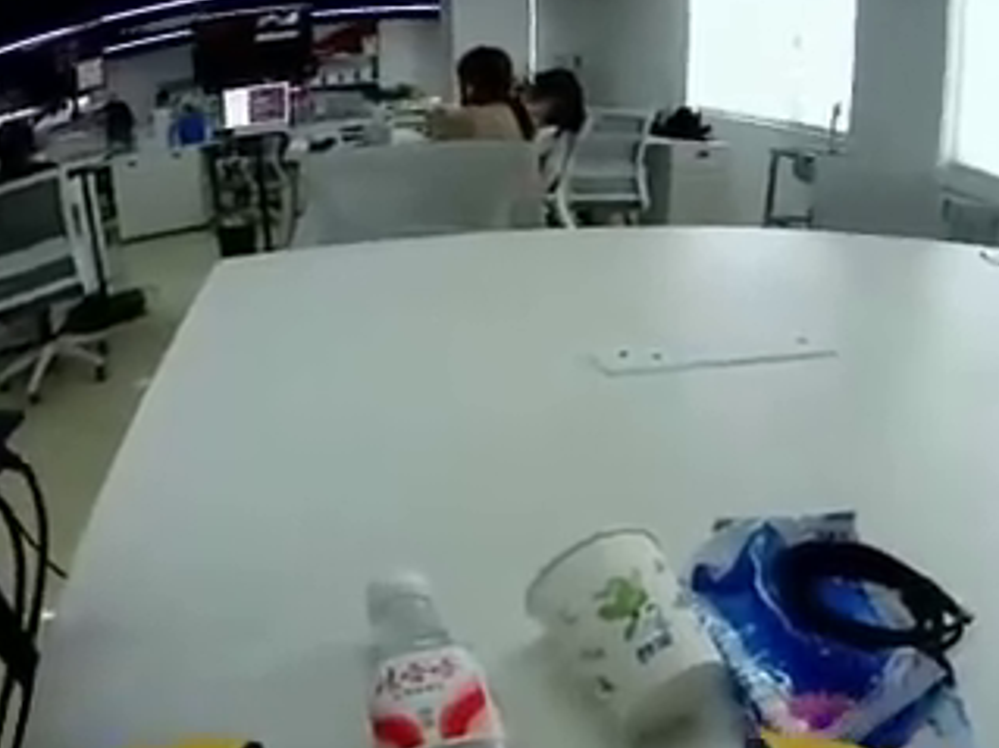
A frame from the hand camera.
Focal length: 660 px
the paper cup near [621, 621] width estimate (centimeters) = 6.1
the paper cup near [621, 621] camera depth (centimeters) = 27.5
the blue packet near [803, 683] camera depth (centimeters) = 28.1
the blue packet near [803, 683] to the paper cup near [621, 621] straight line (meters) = 0.101
